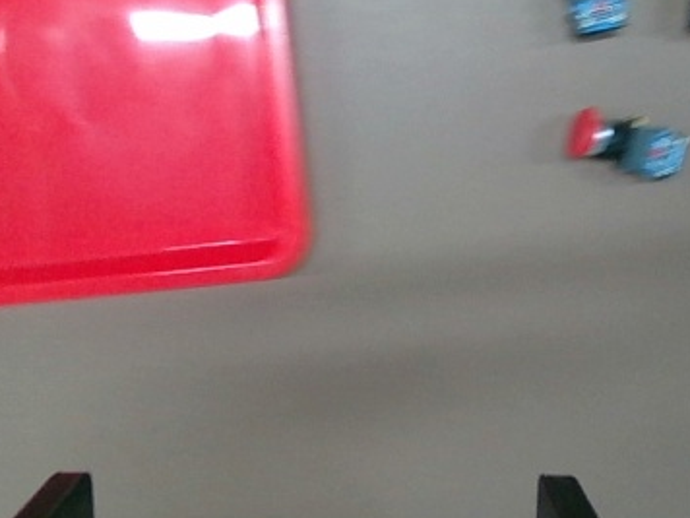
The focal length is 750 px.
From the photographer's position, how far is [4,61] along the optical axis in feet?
1.83

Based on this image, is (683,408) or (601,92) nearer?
(601,92)

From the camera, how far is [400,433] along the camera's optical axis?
612mm

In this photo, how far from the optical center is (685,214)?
0.58 meters

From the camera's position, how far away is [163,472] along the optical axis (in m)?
0.62

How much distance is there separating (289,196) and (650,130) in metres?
0.27

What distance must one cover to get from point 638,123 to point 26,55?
460 mm

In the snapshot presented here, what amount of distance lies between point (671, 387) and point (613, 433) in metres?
0.06

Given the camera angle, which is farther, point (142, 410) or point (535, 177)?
point (142, 410)

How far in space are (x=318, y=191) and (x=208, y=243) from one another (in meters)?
0.09

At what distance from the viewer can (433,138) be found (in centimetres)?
56.7

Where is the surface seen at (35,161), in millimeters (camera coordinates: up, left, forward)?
(74, 235, 573)

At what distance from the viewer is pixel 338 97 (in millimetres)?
562

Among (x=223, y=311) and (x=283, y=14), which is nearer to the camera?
(x=283, y=14)

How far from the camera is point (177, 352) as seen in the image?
0.60m

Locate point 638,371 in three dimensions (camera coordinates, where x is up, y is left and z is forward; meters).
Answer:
(-0.089, -0.235, 0.600)

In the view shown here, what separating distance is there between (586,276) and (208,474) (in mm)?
340

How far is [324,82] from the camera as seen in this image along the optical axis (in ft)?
1.84

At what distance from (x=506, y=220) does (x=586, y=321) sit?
0.10 m

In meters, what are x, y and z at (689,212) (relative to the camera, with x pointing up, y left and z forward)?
(0.036, -0.268, 0.576)

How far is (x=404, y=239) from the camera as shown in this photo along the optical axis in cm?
58.2
